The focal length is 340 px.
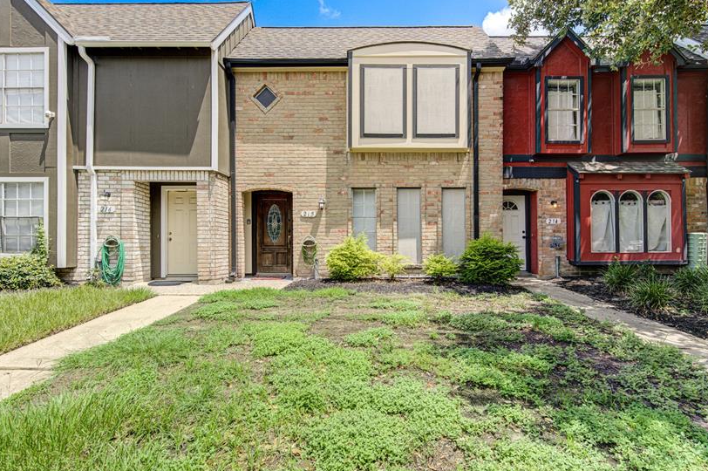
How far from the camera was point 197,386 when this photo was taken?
10.0 feet

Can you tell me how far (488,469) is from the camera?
2235 millimetres

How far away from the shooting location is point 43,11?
731 centimetres

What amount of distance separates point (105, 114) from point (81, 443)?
834 cm

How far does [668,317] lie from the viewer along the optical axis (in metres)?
5.79

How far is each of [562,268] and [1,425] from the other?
35.6 ft

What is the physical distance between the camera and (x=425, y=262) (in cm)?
829

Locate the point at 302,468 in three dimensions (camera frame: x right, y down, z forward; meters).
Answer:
(-0.34, 1.49, 2.26)

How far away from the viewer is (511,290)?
7.46 m

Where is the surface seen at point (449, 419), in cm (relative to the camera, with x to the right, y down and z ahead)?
(72, 138, 268)

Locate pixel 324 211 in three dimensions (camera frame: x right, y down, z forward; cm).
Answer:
(-81, -70, 908)

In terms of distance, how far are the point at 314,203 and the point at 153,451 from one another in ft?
23.5

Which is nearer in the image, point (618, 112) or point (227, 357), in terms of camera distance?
point (227, 357)

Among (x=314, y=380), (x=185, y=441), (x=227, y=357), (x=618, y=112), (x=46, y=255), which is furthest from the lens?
(x=618, y=112)

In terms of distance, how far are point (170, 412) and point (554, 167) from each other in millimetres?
10234

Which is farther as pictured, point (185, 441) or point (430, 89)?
point (430, 89)

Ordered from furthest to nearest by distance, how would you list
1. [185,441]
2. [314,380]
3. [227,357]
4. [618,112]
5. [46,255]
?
[618,112]
[46,255]
[227,357]
[314,380]
[185,441]

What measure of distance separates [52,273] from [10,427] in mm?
7115

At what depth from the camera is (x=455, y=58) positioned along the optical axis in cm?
847

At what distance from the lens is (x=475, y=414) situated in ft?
9.15

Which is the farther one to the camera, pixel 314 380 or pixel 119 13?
pixel 119 13

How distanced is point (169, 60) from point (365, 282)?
7340 millimetres

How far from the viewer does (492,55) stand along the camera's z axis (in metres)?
9.08
